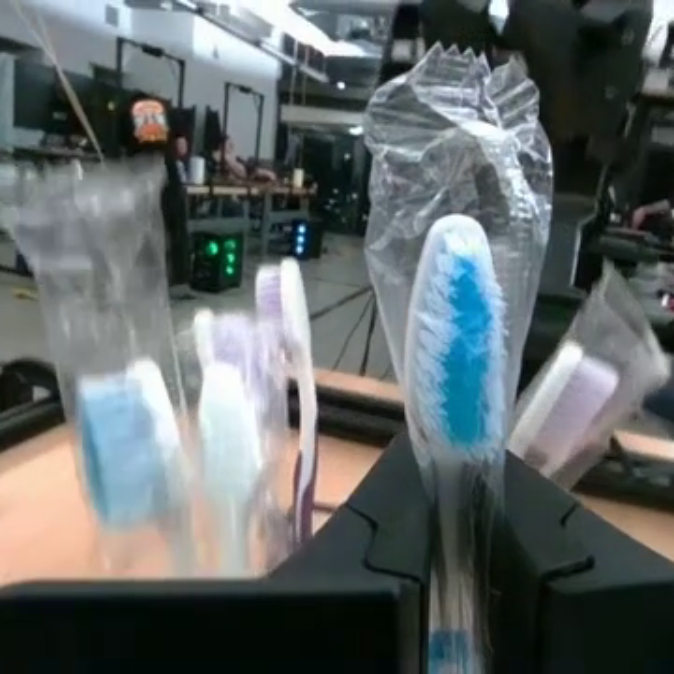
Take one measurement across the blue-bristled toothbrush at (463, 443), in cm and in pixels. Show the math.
Actual size ≈ 1.3 cm
Edges: (414, 443), (502, 443)
Apparent size = 502 - 414 = 88 px
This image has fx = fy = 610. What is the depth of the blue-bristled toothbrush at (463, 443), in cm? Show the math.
Depth = focal length * actual size / apparent size = 610 * 1.3 / 88 = 9.0 cm
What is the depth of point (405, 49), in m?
0.343
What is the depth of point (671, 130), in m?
0.296
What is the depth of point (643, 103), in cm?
29.3
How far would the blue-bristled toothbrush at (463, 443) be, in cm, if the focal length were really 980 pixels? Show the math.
Depth = focal length * actual size / apparent size = 980 * 1.3 / 88 = 14.5 cm
